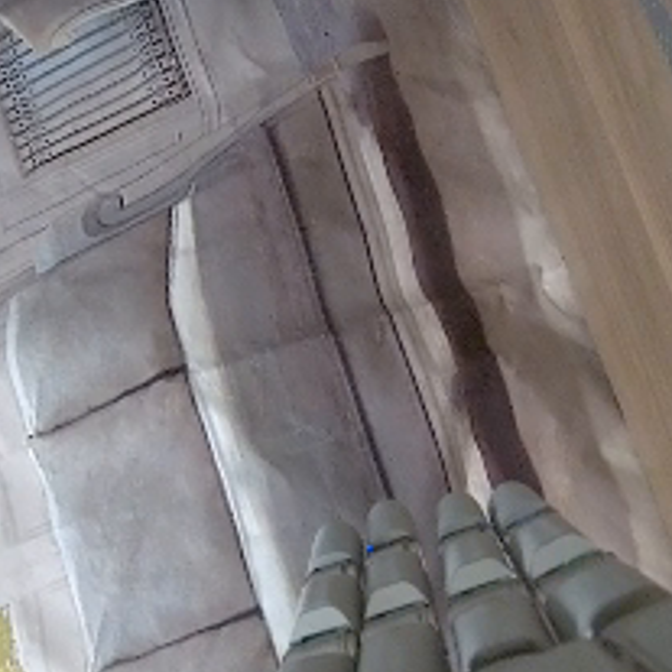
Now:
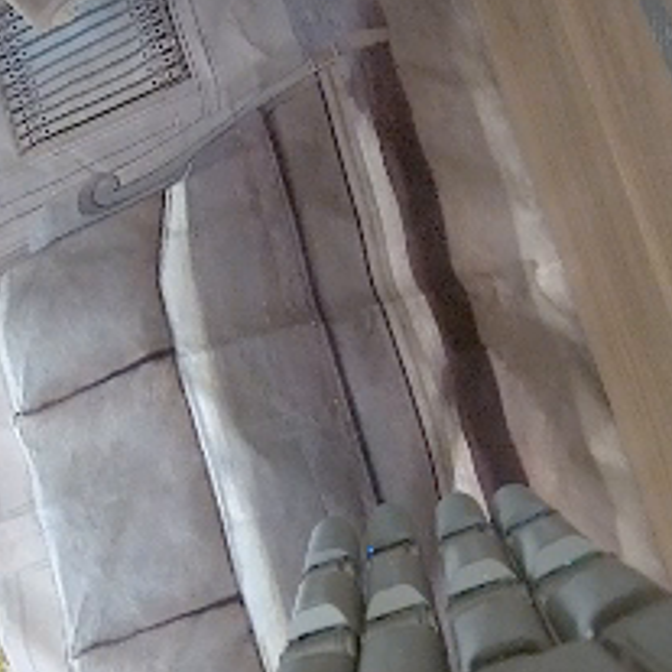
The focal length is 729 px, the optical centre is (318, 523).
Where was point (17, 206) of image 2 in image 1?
[22, 228]
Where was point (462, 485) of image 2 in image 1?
[474, 491]
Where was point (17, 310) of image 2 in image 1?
[28, 332]
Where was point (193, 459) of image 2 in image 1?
[208, 475]
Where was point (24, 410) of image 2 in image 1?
[38, 432]
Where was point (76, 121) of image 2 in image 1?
[79, 142]
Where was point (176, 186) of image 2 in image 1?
[181, 204]
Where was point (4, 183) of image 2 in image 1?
[9, 206]
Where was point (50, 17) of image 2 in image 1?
[49, 40]
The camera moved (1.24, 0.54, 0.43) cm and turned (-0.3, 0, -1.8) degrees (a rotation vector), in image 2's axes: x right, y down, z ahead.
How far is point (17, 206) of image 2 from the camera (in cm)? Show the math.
Same point in image 1: (22, 228)
Lens distortion: small, but non-square pixels can throw off triangulation
Depth ~ 71.9 cm
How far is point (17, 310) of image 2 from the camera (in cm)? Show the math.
Same point in image 1: (28, 332)
Lens distortion: small, but non-square pixels can throw off triangulation
Depth ~ 60.9 cm
